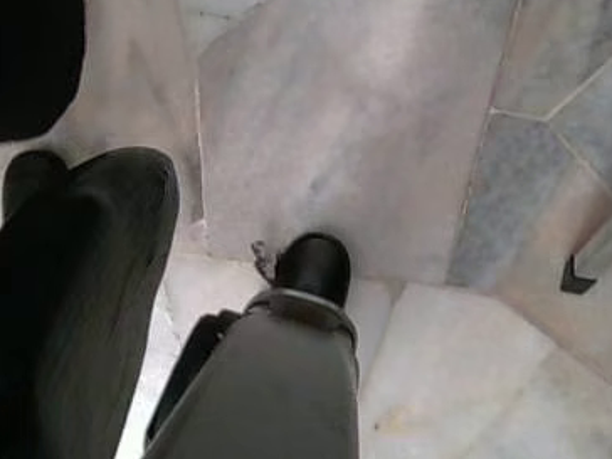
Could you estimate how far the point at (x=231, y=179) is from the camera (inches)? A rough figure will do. 26
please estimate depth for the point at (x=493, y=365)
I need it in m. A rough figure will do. 0.66
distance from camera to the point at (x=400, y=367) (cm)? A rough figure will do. 67
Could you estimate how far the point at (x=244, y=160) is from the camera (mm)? 645
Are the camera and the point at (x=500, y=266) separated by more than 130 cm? no
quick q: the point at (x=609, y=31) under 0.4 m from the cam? no
